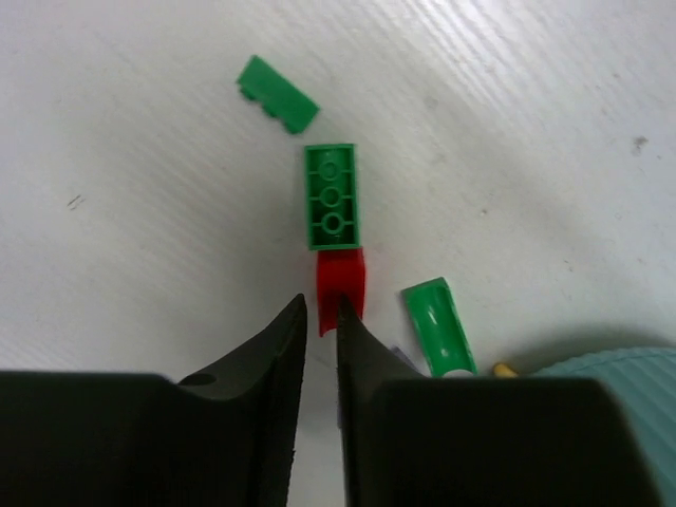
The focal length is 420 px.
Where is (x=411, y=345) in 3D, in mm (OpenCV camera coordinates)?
(29, 34, 161)

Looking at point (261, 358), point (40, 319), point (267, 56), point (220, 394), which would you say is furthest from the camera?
point (40, 319)

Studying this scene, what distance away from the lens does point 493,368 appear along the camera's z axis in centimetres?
16.6

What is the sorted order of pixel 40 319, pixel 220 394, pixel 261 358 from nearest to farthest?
pixel 220 394
pixel 261 358
pixel 40 319

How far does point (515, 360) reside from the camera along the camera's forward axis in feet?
0.54

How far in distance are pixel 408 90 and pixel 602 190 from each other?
0.246ft

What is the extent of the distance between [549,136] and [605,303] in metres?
0.07

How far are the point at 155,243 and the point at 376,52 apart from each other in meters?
0.10

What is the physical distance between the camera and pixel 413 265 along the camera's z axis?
0.15 m

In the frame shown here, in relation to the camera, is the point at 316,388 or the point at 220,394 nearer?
the point at 220,394

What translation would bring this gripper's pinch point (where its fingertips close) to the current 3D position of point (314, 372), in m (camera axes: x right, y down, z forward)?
(-0.003, 0.029, 0.017)

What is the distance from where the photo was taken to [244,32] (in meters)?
0.12

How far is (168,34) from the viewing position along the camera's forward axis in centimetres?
12.0

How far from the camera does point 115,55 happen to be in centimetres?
12.2

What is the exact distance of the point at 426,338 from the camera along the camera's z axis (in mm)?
148

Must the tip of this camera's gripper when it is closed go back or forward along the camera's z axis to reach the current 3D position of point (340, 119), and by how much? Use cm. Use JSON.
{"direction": "back", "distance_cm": 2.0}

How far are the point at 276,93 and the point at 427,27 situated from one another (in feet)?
0.16

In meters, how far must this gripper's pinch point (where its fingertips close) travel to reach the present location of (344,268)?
0.02

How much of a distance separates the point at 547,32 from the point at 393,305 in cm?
10.0

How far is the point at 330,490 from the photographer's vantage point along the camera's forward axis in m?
0.19

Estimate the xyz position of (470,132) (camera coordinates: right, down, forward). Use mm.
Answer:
(42, -41, 131)

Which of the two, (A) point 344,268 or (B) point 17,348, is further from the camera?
(B) point 17,348

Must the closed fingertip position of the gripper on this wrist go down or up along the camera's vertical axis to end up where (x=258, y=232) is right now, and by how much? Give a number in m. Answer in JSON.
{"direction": "up", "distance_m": 0.026}

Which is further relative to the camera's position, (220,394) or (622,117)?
(622,117)

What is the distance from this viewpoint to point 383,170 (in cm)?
13.6

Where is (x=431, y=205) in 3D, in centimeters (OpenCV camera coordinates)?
(3.2, -1.8, 14.0)

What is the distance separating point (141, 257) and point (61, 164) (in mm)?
39
